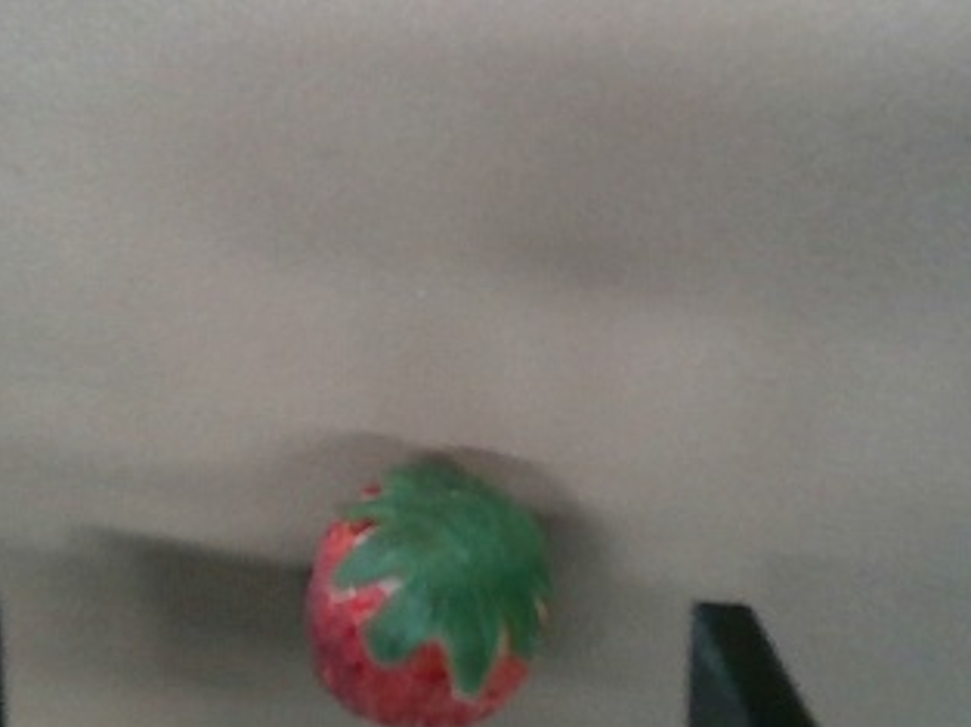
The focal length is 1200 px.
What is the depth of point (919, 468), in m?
0.162
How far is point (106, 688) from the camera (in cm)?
17.5
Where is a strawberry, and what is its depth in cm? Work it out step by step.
Pixel: (425, 595)
Edge pixels: (393, 725), (462, 471)
Size in the image = sqrt((462 - 393)^2 + (725 - 471)^2) = 263 px
Actual size ≈ 3.3 cm
Distance = focal length * actual size / size in the image = 1200 * 3.3 / 263 = 15.1 cm
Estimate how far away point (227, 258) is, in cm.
16.0
